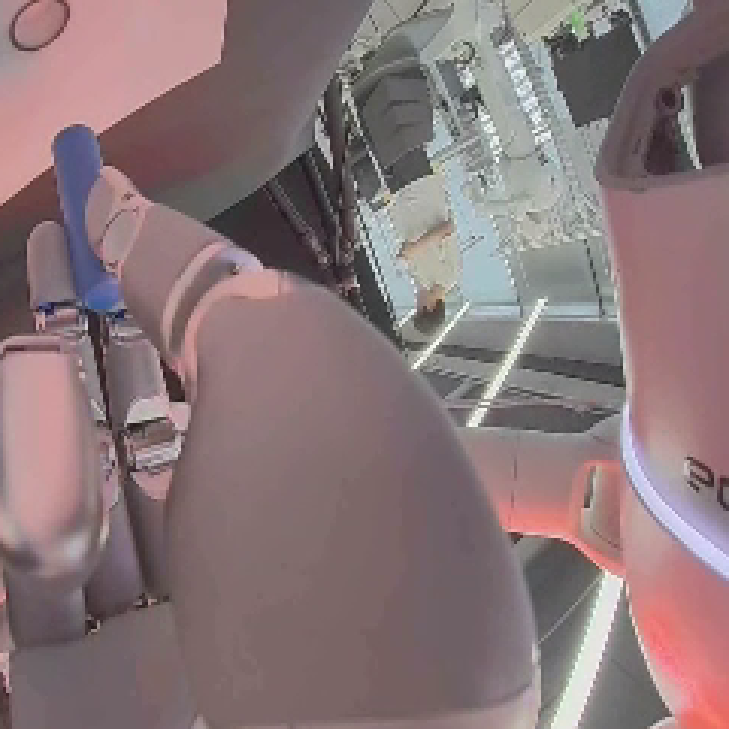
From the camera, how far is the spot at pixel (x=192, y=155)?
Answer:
31.7 cm
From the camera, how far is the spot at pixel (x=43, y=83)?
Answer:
11.2 cm
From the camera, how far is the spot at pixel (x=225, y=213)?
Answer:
63.1 cm
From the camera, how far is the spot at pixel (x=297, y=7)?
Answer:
21.3 cm
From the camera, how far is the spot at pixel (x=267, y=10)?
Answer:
19.6 cm
